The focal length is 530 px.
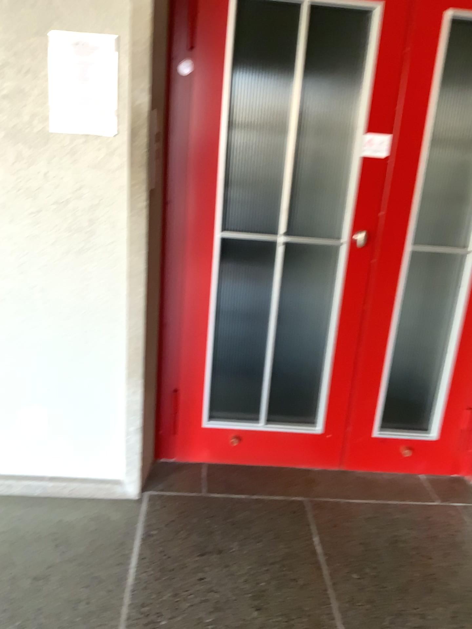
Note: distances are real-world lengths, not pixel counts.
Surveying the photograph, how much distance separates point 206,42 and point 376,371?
1503mm

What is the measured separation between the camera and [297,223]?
7.12 ft

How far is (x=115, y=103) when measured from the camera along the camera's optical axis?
175cm

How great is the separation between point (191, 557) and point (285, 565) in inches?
13.2

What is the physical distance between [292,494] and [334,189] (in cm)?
130

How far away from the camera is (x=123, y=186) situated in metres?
1.84

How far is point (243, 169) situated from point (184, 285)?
20.9 inches

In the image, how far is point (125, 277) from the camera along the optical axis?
6.30ft

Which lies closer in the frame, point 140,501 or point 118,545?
point 118,545

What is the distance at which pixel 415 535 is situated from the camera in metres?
2.09

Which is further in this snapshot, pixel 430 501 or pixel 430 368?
pixel 430 368

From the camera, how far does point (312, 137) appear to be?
6.90 feet

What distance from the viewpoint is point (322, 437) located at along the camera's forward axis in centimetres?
244

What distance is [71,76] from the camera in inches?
67.7

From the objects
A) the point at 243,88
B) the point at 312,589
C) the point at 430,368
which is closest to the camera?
the point at 312,589

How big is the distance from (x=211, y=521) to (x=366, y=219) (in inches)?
53.3

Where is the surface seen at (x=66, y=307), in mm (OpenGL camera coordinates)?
(-632, 20, -1956)

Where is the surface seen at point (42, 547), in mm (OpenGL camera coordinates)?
(-690, -833, -1867)

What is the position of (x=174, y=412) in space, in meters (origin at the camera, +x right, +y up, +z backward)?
(-0.28, -0.45, -2.37)

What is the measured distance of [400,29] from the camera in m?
1.93

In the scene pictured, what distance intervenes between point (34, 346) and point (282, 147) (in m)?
1.24

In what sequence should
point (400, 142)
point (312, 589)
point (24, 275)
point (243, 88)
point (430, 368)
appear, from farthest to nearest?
point (243, 88), point (430, 368), point (400, 142), point (24, 275), point (312, 589)
